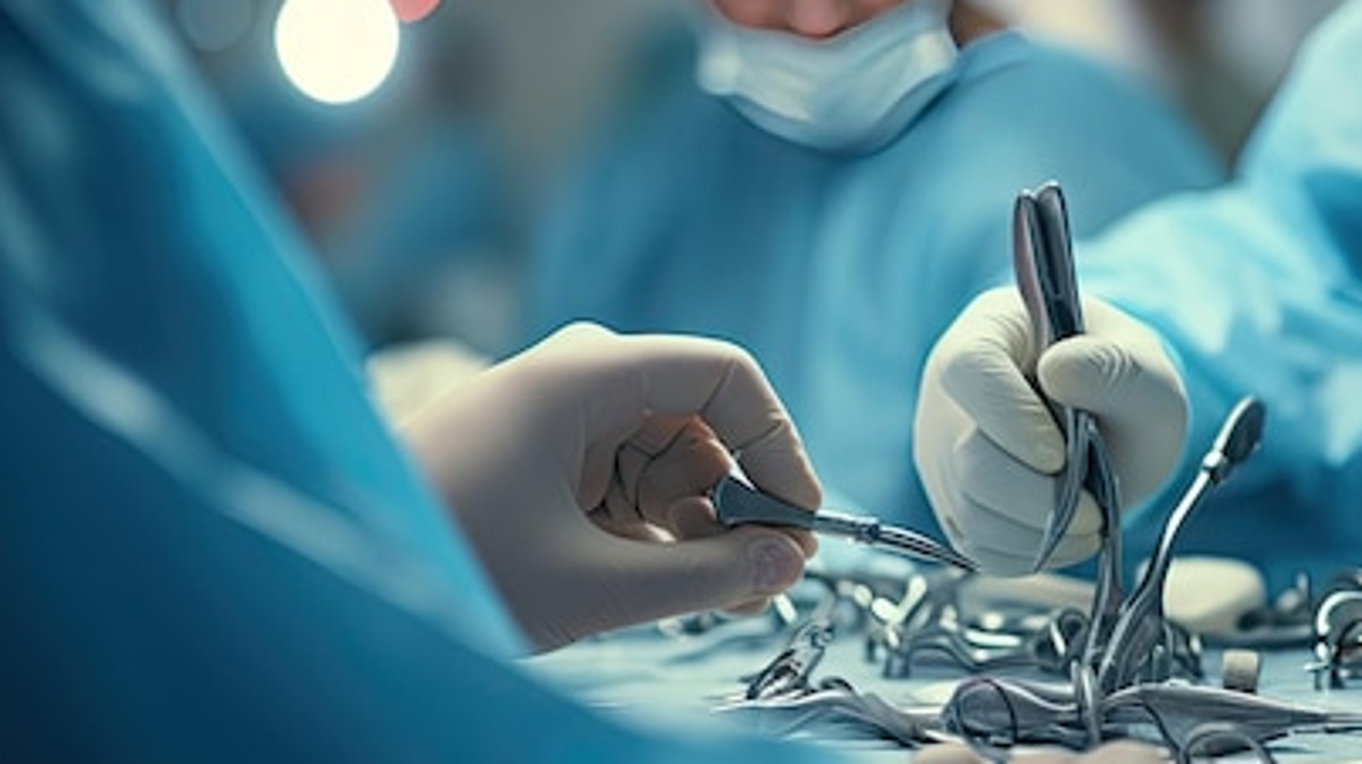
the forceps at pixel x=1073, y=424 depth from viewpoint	1.43 m
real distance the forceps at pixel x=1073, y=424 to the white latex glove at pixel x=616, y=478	0.19 m
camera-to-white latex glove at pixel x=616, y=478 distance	1.34 m
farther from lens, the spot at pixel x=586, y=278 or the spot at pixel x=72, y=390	the spot at pixel x=586, y=278
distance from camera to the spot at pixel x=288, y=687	1.02 m
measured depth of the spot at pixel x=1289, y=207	1.77 m
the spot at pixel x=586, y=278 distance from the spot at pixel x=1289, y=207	0.49 m
